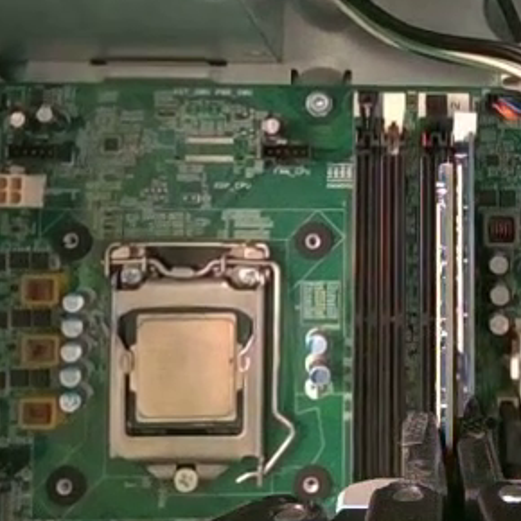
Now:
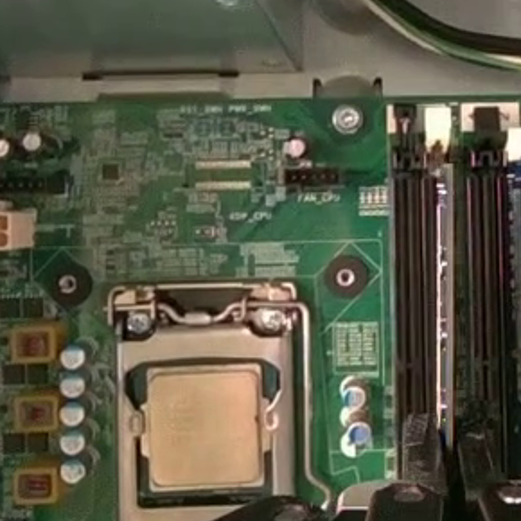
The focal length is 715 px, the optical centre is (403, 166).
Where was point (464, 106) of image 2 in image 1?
[420, 95]
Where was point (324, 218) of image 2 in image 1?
[296, 189]
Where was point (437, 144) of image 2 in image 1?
[393, 125]
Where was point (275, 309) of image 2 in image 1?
[251, 267]
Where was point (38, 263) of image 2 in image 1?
[46, 221]
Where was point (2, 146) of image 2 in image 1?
[19, 118]
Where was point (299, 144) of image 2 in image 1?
[274, 122]
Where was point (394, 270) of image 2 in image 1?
[355, 236]
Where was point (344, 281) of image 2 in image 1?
[311, 244]
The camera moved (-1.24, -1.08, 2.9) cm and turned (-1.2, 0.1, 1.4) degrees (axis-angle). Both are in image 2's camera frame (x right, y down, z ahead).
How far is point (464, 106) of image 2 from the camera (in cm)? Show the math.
In image 1: (420, 95)
Lens distortion: small
Corrected for the turn = (420, 95) rotated by (1.2, -0.1, -1.4) degrees = (417, 79)
Disparity in x = 417 − 464 = -47 px
Pixels from centre = 417 − 403 = 14 px
Depth = (focal length × move right − pixels from centre × move ahead) ÷ disparity = (715 × (-1.24) − 14 × 2.9) ÷ (-47) = (-886.6 − 40.6) ÷ (-47) = -927.2 ÷ (-47) = 19.7 cm
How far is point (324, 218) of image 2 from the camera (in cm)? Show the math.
In image 1: (296, 189)
Lens distortion: small
Corrected for the turn = (296, 189) rotated by (1.2, -0.1, -1.4) degrees = (295, 177)
Disparity in y = 177 − 218 = -41 px
Pixels from centre = 177 − 166 = 11 px
Depth = (focal length × move down − pixels from centre × move ahead) ÷ disparity = (715 × (-1.08) − 11 × 2.9) ÷ (-41) = (-772.2 − 31.9) ÷ (-41) = -804.1 ÷ (-41) = 19.6 cm
